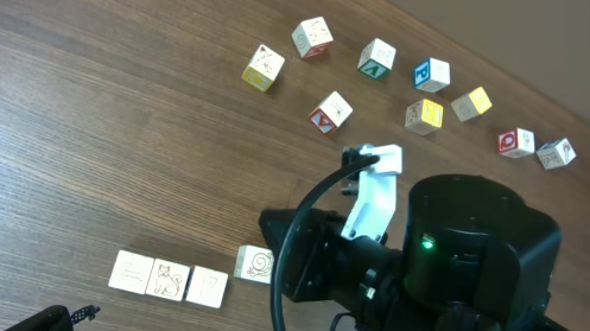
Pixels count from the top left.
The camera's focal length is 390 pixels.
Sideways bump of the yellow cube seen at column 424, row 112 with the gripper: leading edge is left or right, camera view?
right
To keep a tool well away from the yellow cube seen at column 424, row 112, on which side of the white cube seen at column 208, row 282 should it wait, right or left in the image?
left
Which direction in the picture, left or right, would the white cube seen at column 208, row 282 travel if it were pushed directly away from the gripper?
left
